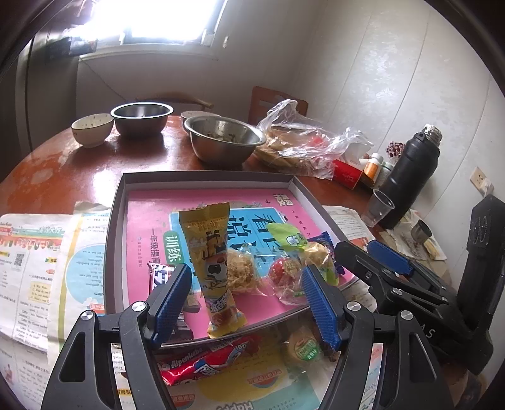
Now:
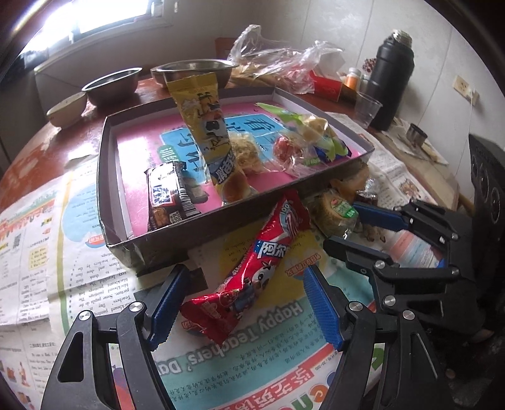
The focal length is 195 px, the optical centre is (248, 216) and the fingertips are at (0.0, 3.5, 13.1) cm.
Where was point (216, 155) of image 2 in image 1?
[212, 294]
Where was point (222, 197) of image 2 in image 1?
[211, 320]
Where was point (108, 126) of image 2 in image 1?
[122, 185]
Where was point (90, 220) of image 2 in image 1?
[93, 285]
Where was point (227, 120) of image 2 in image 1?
[238, 212]
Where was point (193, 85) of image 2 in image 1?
[205, 217]
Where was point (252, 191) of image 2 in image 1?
[238, 316]
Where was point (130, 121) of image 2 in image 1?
[145, 184]
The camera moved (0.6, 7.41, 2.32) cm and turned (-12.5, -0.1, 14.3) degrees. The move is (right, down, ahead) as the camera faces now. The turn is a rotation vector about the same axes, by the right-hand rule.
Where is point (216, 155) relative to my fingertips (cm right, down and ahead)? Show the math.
Match in image 1: (212, 294)
Lens distortion: too large to triangulate
Depth ≈ 12.6 cm
Right of the camera ≈ -2.2 cm
Down from the camera ≈ -4.1 cm
From the fingertips = (right, down, depth) - fingertips = (-2.2, -4.1, 12.6) - (0.0, 3.5, 13.1) = (-2.2, -7.6, -0.5) cm
Is that point where the fingertips would close? no
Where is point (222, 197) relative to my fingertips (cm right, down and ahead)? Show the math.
Match in image 1: (211, 320)
Lens distortion: too large to triangulate
Depth ≈ 14.1 cm
Right of the camera = (x - centre x) · depth / focal length = (222 - 248) · 14.1 / 195 = -1.9 cm
Down from the camera = (y - centre y) · depth / focal length = (197 - 216) · 14.1 / 195 = -1.4 cm
From the fingertips = (right, down, depth) - fingertips = (-1.9, -1.4, 14.1) - (0.0, 3.5, 13.1) = (-1.9, -4.9, 1.0) cm
Is that point where the fingertips would close? no
